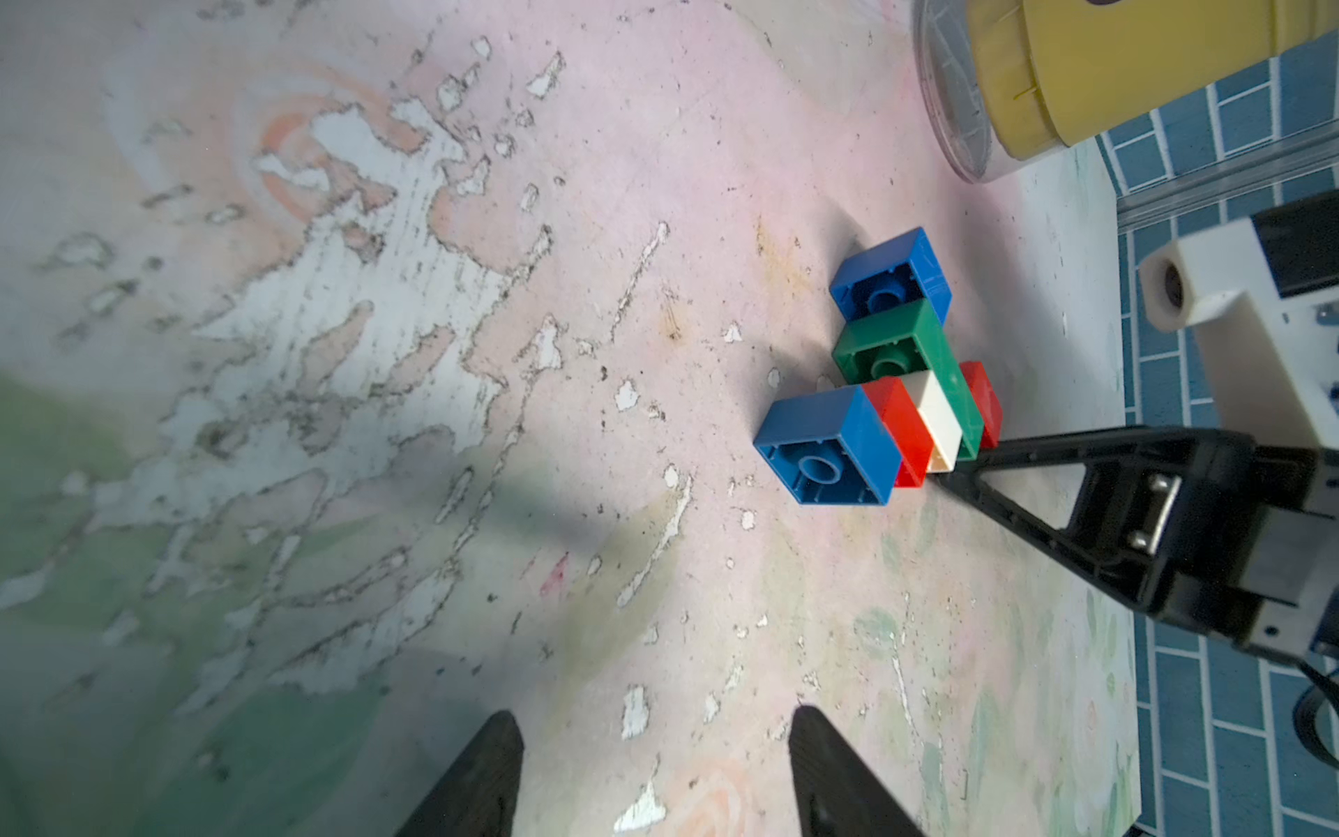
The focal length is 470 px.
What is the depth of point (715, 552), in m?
0.14
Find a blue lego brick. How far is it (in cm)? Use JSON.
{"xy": [825, 443], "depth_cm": 14.6}
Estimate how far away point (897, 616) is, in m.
0.20
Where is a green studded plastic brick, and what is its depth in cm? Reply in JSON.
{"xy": [895, 341], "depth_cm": 17.2}
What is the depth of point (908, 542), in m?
0.22
